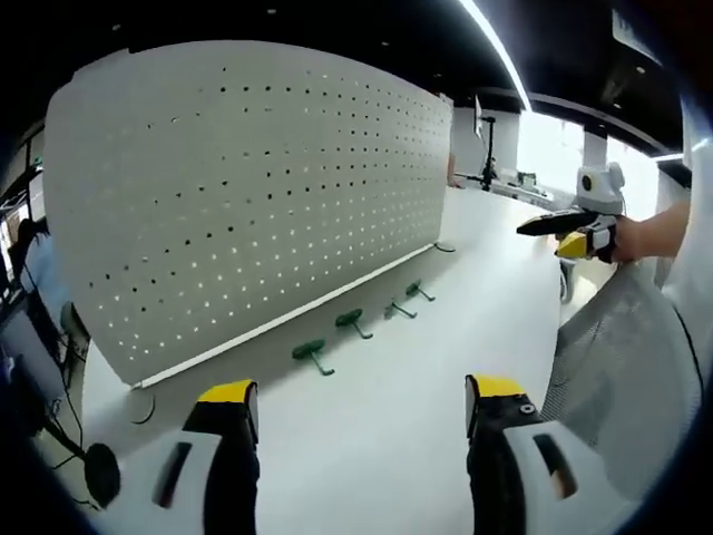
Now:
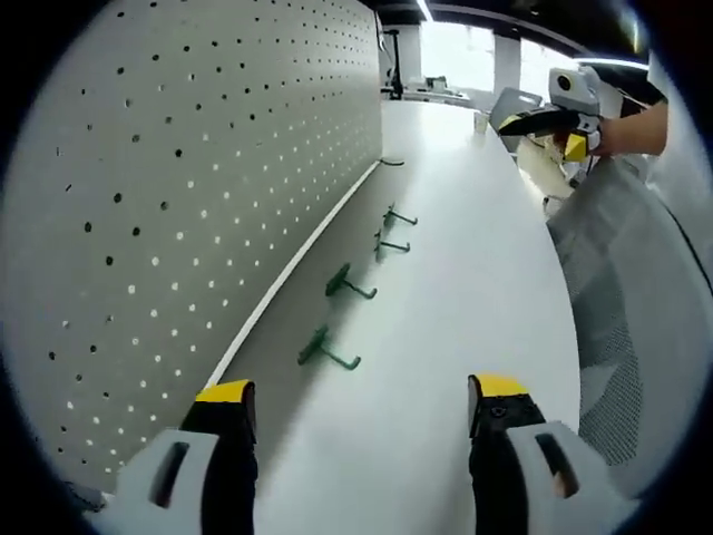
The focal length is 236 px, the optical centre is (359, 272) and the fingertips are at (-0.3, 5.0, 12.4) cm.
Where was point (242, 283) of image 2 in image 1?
[265, 300]
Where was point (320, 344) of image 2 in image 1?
[311, 352]
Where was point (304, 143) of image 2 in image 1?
[360, 214]
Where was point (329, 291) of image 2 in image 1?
[338, 323]
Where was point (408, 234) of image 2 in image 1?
[421, 306]
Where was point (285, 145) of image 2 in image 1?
[343, 211]
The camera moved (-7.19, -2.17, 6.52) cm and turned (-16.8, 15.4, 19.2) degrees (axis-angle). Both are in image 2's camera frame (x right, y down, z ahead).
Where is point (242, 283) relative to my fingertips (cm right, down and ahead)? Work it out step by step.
In image 1: (265, 300)
Lens distortion: too large to triangulate
Depth ≈ 20.4 cm
Right of the camera ≈ -11.1 cm
Down from the camera ≈ 1.0 cm
Offset = (right, down, depth) − fingertips = (-11.1, 1.0, 20.4) − (-0.3, 5.0, 12.4) = (-10.8, -4.0, 8.0) cm
Between the fingers? no
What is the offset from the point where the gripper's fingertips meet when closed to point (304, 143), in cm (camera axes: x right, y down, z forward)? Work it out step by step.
In image 1: (360, 214)
Lens distortion: too large to triangulate
Depth ≈ 23.6 cm
Right of the camera ≈ -6.3 cm
Down from the camera ≈ -14.8 cm
Offset = (right, down, depth) − fingertips = (-6.3, -14.8, 23.6) − (-0.3, 5.0, 12.4) = (-6.0, -19.8, 11.2) cm
Between the fingers? no
